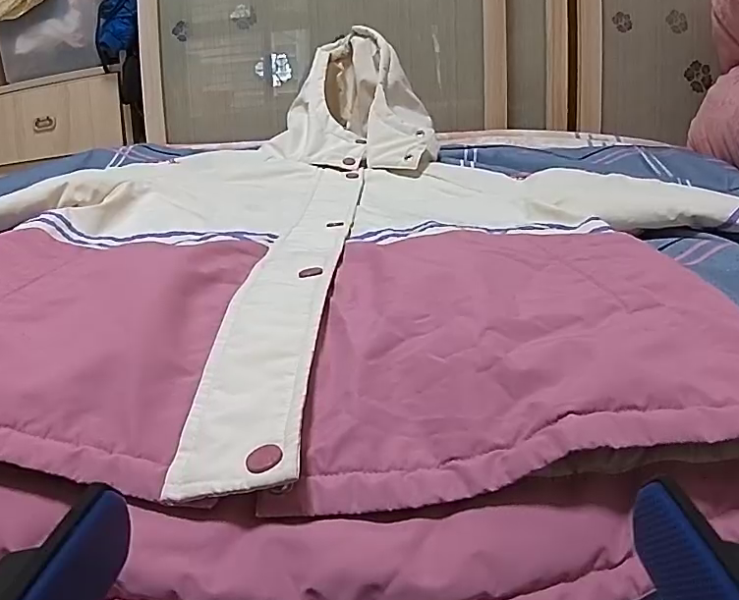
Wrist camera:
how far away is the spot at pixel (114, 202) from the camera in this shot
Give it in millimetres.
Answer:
504 mm
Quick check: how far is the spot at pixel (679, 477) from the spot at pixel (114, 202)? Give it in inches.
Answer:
19.0 in
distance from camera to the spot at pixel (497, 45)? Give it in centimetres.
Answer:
118.1 cm
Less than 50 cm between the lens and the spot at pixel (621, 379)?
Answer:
yes
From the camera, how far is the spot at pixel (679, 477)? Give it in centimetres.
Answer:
20.7 cm
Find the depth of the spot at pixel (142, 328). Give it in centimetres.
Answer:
28.3 cm
